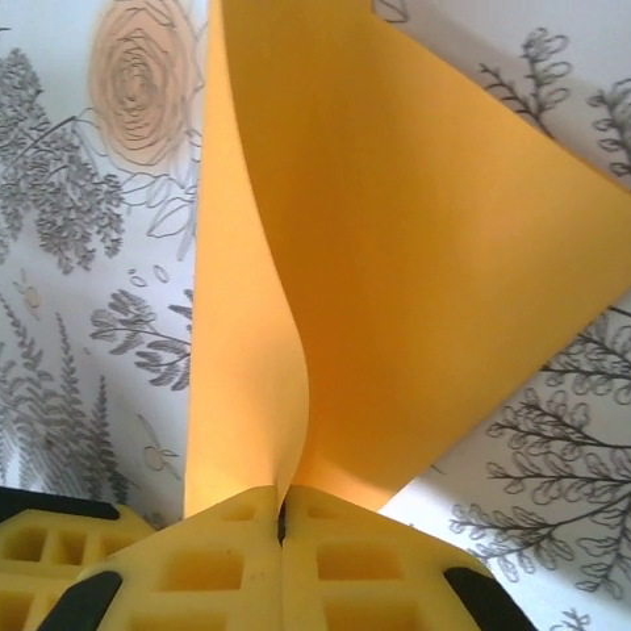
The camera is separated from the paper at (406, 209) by nine centimetres.
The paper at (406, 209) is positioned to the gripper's right.
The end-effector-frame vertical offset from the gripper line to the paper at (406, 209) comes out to five centimetres up.
